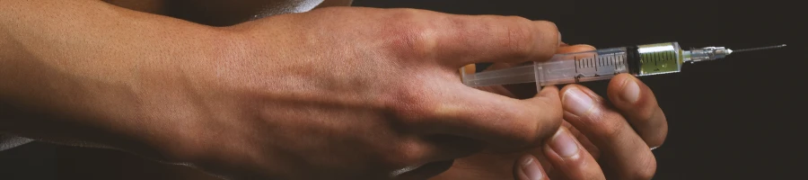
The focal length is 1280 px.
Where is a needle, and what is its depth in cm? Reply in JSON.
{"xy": [759, 48], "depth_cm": 48.0}
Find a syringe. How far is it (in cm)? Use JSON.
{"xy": [603, 64], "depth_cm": 49.1}
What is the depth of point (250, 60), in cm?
42.4
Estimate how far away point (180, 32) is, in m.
0.43
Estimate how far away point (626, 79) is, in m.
0.48
